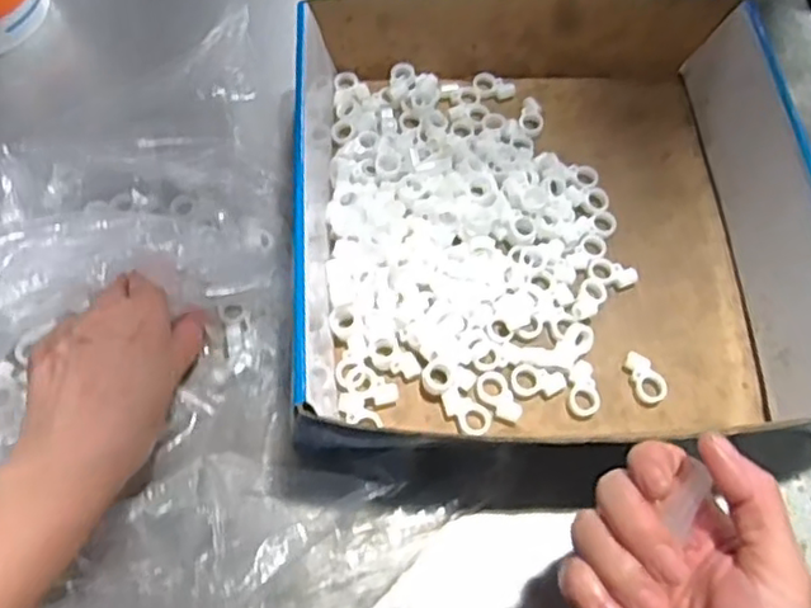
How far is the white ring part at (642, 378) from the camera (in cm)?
44.5
